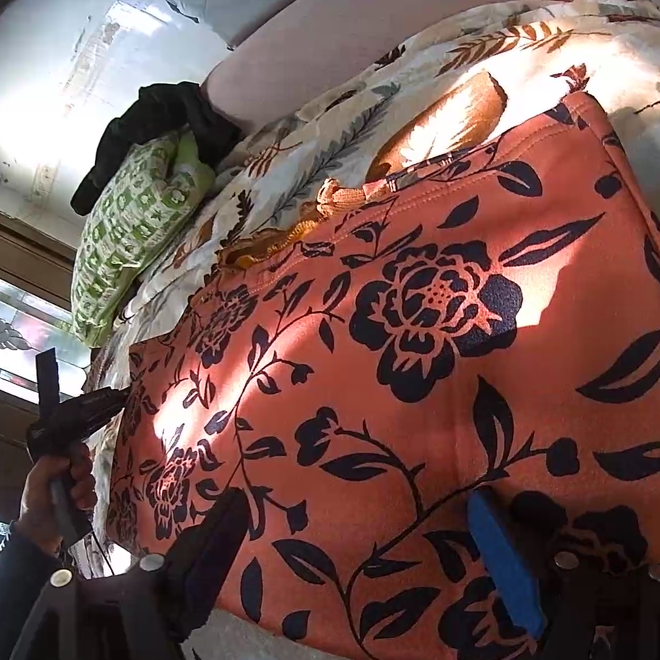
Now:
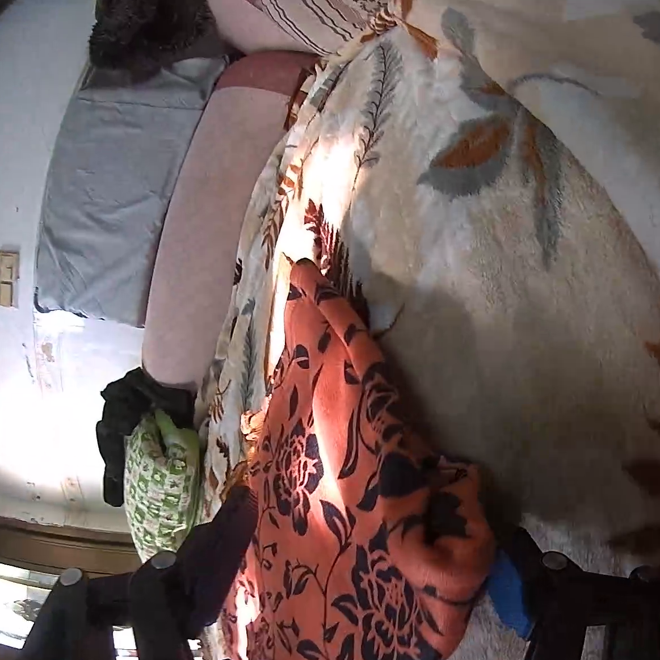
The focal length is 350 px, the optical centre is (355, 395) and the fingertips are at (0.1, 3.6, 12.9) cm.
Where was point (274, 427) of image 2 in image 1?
[400, 221]
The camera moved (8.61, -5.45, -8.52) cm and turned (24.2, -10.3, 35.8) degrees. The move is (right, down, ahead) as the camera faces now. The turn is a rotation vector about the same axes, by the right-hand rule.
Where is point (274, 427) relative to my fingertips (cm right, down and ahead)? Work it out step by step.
Match in image 1: (400, 221)
Lens distortion: noticeable, but triangulation still works here
With the camera's turn undone = (400, 221) rotated by (-24.2, 10.3, -35.8) degrees = (395, 360)
Disparity in x = 395 − 274 = 121 px
Pixels from centre = 395 − 355 = 40 px
Depth = (focal length × move right − pixels from centre × move ahead) / disparity = (350 × 8.61 − 40 × (-8.52)) / 121 = (3013.5 − (-340.8)) / 121 = 3354.3 / 121 = 27.7 cm
Right of the camera = (x − centre x) × depth / focal length = (274 − 355) × 27.7 / 350 = -6.4 cm
Down from the camera = (y − centre y) × depth / focal length = (427 − 395) × 27.7 / 350 = 2.5 cm
Offset = (right, down, depth) − fingertips = (-6.4, 2.5, 27.7) − (0.1, 3.6, 12.9) = (-6.5, -1.1, 14.8) cm
Between the fingers? no
